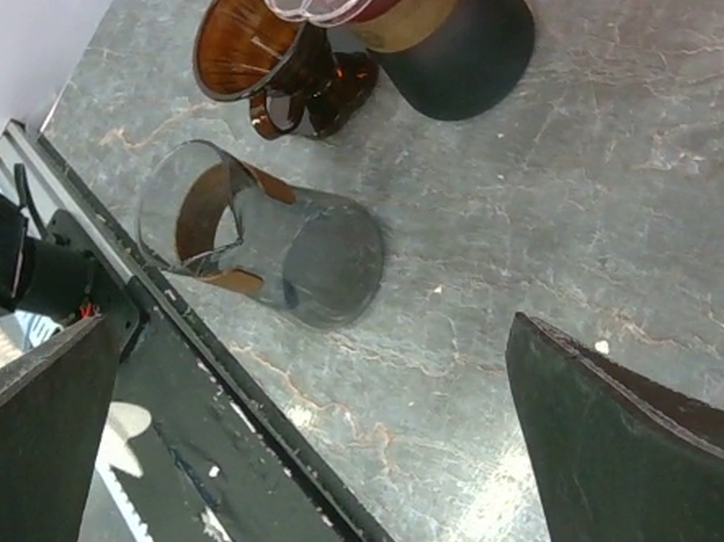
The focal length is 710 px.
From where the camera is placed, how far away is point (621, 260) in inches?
13.97

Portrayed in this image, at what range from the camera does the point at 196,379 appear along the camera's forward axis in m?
0.506

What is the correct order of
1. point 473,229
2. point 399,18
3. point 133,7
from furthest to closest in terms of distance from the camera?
point 133,7 → point 473,229 → point 399,18

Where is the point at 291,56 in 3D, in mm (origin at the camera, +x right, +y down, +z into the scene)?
(-43, -131, 422)

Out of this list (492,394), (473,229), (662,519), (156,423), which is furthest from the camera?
(156,423)

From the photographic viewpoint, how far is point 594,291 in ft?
1.180

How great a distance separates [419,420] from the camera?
0.398m

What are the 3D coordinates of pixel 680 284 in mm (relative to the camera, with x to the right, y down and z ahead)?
(148, 6, 337)

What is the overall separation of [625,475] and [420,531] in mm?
306

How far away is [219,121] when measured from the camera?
0.569m

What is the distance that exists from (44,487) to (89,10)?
0.806 metres

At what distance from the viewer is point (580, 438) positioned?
112mm

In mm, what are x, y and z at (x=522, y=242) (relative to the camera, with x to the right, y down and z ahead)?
(86, -16, 389)

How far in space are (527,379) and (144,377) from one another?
452 millimetres

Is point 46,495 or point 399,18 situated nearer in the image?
point 46,495

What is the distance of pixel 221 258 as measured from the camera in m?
0.361

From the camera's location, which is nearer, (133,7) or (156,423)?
(156,423)

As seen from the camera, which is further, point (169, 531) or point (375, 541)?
point (169, 531)

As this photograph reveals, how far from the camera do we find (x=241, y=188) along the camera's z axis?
35.5 cm

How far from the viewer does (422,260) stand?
422 millimetres

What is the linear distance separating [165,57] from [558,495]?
2.006 ft

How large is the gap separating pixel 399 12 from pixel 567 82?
0.367 feet

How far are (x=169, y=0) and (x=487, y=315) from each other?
1.555 ft
